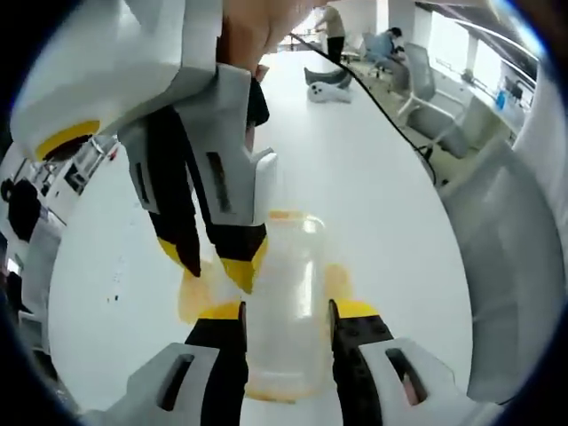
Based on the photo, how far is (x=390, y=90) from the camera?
87.81 inches

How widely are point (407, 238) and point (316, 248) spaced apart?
13.8 cm

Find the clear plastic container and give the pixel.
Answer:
(286, 293)

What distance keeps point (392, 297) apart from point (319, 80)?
2.060 ft

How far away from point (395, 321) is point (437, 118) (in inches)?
54.07

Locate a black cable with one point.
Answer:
[429, 156]

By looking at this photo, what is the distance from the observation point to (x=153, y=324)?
0.617 feet

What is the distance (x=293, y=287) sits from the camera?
0.216 metres

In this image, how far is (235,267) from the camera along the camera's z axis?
0.324 ft

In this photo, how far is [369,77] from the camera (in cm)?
257.5

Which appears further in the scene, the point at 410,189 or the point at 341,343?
the point at 410,189

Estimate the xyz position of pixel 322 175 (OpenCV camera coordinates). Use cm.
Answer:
(5.7, -6.5, 31.3)

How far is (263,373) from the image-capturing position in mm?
157

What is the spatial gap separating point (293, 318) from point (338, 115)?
0.458 m

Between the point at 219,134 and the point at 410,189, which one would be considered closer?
the point at 219,134

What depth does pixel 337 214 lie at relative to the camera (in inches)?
10.54

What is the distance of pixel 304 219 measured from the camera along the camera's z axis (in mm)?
268

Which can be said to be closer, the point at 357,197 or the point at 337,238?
the point at 337,238

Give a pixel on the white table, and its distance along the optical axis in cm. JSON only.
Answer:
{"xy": [382, 204], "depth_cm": 27.0}

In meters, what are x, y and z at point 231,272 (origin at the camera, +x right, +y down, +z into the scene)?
(-0.033, 0.034, 0.102)
